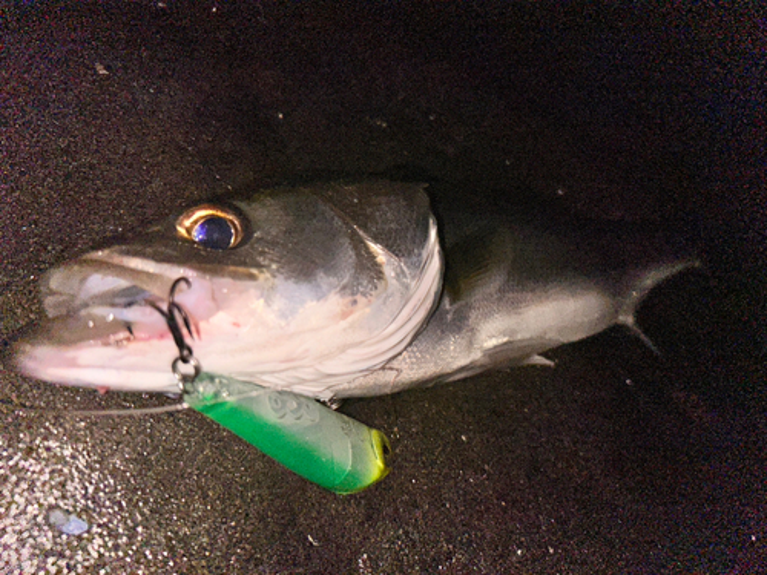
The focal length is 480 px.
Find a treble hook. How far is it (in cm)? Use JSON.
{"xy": [180, 335], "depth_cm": 15.3}
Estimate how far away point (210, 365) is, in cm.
16.2
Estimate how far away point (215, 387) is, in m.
0.166
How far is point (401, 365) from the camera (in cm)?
21.3
